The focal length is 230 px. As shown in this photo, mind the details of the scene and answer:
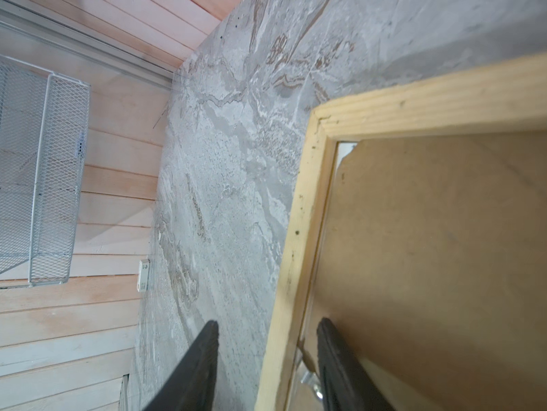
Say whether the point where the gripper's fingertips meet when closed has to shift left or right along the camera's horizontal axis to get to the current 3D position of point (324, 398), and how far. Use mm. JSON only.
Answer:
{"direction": "right", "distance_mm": 23}

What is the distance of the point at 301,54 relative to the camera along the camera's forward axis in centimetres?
14.7

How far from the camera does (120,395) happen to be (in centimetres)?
61.7

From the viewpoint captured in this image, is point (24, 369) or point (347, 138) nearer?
point (347, 138)

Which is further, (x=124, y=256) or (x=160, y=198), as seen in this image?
(x=124, y=256)

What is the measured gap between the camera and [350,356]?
72 mm

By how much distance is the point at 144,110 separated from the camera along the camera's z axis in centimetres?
51.4

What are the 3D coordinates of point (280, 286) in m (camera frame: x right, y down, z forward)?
(0.003, 0.037, 0.113)

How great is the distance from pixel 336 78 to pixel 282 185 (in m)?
0.065

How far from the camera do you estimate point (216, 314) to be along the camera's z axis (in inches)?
8.14

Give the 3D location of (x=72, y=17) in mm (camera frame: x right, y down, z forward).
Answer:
(-333, -292, 367)

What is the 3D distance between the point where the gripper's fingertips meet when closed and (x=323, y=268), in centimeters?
3.5

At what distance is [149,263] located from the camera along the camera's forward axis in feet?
1.560

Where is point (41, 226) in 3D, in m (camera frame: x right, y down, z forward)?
(-0.459, 0.039, 0.443)

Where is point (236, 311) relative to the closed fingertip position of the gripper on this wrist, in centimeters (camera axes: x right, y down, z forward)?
(-2.5, 2.9, 8.5)

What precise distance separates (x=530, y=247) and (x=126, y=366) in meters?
0.834

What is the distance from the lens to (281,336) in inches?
4.34

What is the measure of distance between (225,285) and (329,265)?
0.123 m

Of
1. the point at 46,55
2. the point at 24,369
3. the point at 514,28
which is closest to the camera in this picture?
the point at 514,28

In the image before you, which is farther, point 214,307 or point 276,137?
point 214,307

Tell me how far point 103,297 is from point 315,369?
0.643m

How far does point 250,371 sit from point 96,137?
541 millimetres

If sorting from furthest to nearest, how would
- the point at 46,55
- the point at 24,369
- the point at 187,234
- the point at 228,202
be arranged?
1. the point at 24,369
2. the point at 46,55
3. the point at 187,234
4. the point at 228,202

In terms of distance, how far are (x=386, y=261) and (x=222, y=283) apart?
157mm

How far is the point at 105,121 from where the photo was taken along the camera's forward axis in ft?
1.577

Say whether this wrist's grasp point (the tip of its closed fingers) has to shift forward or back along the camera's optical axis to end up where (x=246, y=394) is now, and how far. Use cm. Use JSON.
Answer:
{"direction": "forward", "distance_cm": 6.4}

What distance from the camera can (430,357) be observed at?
0.069m
